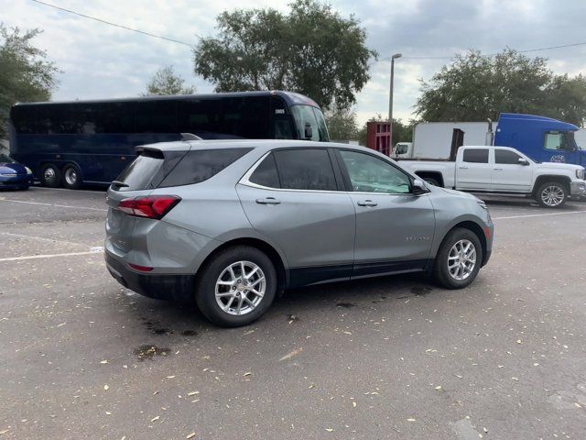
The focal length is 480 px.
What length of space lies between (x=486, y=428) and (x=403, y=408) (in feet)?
1.66

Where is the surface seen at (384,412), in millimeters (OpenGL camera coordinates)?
(584, -1236, -3057)

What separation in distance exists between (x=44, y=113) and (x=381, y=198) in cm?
1690

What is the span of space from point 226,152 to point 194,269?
44.3 inches

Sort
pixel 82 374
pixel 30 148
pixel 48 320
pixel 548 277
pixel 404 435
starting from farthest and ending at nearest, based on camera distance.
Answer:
pixel 30 148 → pixel 548 277 → pixel 48 320 → pixel 82 374 → pixel 404 435

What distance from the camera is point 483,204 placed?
600 centimetres

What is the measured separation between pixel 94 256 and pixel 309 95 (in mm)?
23075

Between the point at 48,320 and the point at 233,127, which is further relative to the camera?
the point at 233,127

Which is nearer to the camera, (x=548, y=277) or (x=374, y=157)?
(x=374, y=157)

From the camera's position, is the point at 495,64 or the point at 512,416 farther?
the point at 495,64

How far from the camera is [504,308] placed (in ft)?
16.4

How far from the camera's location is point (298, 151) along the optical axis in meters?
4.79

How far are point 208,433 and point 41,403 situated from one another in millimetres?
1169

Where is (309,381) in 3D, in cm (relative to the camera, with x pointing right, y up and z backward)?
(12, -117, -344)

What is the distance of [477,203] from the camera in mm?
5805

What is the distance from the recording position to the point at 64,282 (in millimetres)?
5723

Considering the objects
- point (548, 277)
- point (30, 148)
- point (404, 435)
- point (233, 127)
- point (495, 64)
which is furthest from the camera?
point (495, 64)

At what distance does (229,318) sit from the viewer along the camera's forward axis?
431cm

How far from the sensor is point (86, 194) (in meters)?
16.3

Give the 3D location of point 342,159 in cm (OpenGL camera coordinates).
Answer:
(52, 64, -500)

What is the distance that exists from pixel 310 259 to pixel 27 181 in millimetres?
15615

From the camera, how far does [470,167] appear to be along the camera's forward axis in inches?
600

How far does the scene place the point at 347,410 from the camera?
308cm
